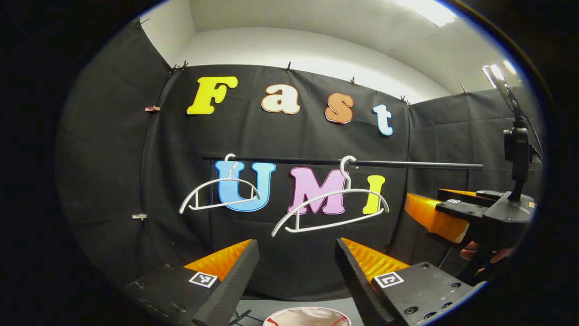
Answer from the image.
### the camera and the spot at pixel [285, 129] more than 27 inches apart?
Yep

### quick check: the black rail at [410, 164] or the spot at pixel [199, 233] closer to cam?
The black rail at [410, 164]

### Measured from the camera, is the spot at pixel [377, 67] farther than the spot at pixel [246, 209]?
Yep

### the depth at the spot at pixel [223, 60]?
Roughly 39.8 inches

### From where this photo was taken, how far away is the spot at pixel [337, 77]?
Roughly 45.9 inches

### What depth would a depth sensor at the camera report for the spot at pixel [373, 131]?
Roughly 42.5 inches

